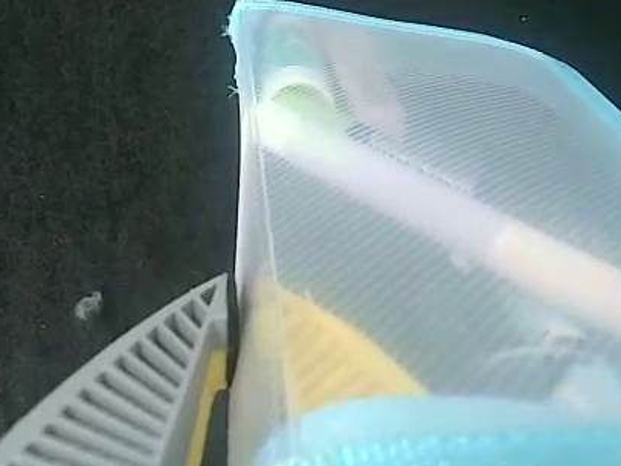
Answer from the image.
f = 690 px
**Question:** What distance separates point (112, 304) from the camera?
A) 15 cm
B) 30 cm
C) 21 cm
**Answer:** B) 30 cm

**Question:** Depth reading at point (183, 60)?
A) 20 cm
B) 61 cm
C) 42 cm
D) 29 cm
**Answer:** D) 29 cm

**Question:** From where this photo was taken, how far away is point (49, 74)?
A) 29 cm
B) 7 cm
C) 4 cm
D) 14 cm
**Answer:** A) 29 cm

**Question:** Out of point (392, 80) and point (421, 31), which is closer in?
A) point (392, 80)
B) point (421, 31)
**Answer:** A) point (392, 80)

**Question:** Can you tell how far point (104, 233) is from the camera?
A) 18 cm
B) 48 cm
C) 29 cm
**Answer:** C) 29 cm

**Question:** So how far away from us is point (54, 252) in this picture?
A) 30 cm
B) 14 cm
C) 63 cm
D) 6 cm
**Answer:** A) 30 cm

